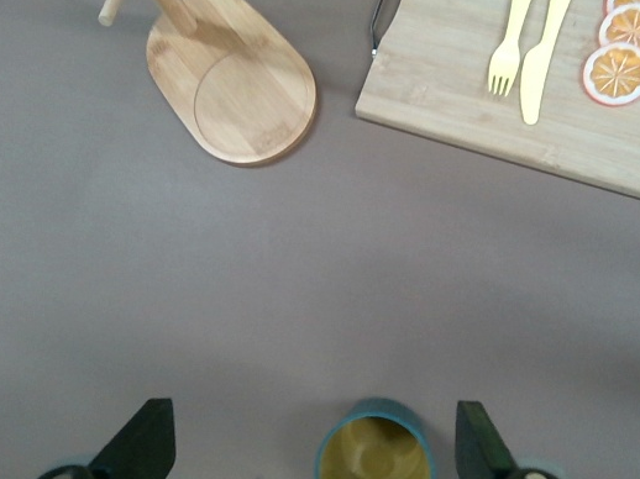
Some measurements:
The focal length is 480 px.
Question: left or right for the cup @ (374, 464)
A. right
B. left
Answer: A

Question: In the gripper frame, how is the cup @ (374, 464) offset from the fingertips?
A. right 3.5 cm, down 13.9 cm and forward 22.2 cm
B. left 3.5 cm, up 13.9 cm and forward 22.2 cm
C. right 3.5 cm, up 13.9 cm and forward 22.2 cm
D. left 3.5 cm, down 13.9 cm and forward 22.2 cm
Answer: A

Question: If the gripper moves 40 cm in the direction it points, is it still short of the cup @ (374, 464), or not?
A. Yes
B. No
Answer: B

